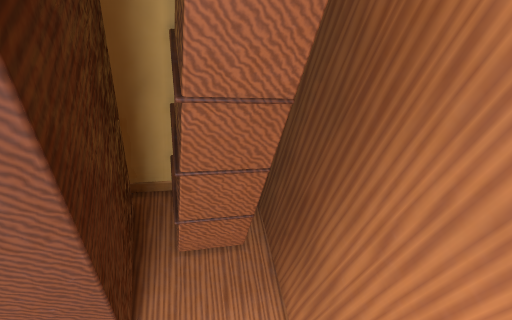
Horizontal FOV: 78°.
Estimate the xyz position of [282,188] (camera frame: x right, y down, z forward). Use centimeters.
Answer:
(13.0, 14.0, 155.9)

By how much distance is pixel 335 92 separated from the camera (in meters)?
1.06

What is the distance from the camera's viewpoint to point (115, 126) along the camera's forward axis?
115.7cm

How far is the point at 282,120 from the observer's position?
1.09 meters

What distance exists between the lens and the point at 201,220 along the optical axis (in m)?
1.46

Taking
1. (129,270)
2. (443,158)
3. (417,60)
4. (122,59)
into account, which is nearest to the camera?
(443,158)

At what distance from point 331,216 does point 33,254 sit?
0.85 metres

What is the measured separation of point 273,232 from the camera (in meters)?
1.71

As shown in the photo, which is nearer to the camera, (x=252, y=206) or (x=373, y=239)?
(x=373, y=239)

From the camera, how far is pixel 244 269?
5.502ft

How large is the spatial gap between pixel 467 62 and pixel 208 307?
4.673 feet

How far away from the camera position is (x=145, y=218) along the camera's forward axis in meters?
1.76

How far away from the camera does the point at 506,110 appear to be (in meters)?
0.54

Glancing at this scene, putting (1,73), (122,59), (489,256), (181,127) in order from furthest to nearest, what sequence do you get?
(122,59), (181,127), (489,256), (1,73)

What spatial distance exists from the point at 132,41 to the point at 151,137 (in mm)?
509

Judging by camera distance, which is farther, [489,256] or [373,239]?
[373,239]

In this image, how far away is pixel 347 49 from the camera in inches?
38.58

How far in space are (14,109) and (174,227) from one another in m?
1.46

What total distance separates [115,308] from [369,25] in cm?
114.0

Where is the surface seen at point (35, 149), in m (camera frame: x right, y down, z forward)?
(-0.301, -0.014, 0.433)

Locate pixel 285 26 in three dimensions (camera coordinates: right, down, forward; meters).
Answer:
(0.077, -0.349, 0.830)

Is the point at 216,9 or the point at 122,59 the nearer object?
the point at 216,9

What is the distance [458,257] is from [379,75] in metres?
0.47
